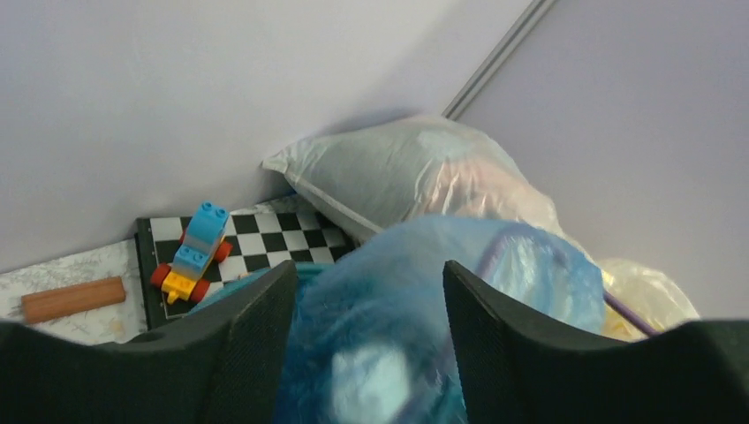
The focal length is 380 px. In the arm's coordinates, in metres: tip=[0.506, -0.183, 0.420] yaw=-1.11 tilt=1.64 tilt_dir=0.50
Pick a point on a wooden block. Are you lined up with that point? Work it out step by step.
Wooden block: at (48, 305)
Spot straight below the gripper: (304, 339)
Gap right in the image: about -0.198 m
Gap up in the image: about 0.124 m
Image right, in the arm's axes = (cos(yaw), sin(yaw)) = (cos(-1.11), sin(-1.11)) = (0.445, -0.896)
Image up, in the arm's axes = (-sin(yaw), cos(yaw)) = (0.896, 0.445)
Move = gap right * image right + gap up * image up = -0.198 * (0.445, -0.896) + 0.124 * (0.896, 0.445) = (0.023, 0.233) m
Target = tip + move = (0.506, -0.183) + (0.023, 0.233) = (0.529, 0.050) m
Distance to move = sqrt(0.023^2 + 0.233^2) = 0.234 m
Lined up (within 0.02 m)? 0.234 >= 0.02, so no
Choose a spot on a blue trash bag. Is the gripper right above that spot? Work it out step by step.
Blue trash bag: at (370, 368)
Spot straight below the gripper: (304, 339)
Gap right in the image: about 0.027 m
Gap up in the image: about -0.017 m
Image right, in the arm's axes = (cos(yaw), sin(yaw)) = (cos(-1.11), sin(-1.11)) = (0.445, -0.896)
Image up, in the arm's axes = (-sin(yaw), cos(yaw)) = (0.896, 0.445)
Move = gap right * image right + gap up * image up = 0.027 * (0.445, -0.896) + (-0.017) * (0.896, 0.445) = (-0.003, -0.032) m
Target = tip + move = (0.506, -0.183) + (-0.003, -0.032) = (0.503, -0.215) m
Distance to move = sqrt((-0.003)^2 + (-0.032)^2) = 0.032 m
Lined up (within 0.02 m)? 0.032 >= 0.02, so no
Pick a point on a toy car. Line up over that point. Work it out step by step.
Toy car: at (177, 277)
Spot straight below the gripper: (304, 339)
Gap right in the image: about -0.086 m
Gap up in the image: about 0.168 m
Image right, in the arm's axes = (cos(yaw), sin(yaw)) = (cos(-1.11), sin(-1.11)) = (0.445, -0.896)
Image up, in the arm's axes = (-sin(yaw), cos(yaw)) = (0.896, 0.445)
Move = gap right * image right + gap up * image up = -0.086 * (0.445, -0.896) + 0.168 * (0.896, 0.445) = (0.112, 0.152) m
Target = tip + move = (0.506, -0.183) + (0.112, 0.152) = (0.618, -0.031) m
Distance to move = sqrt(0.112^2 + 0.152^2) = 0.189 m
Lined up before moving (within 0.02 m)? 0.189 >= 0.02, so no
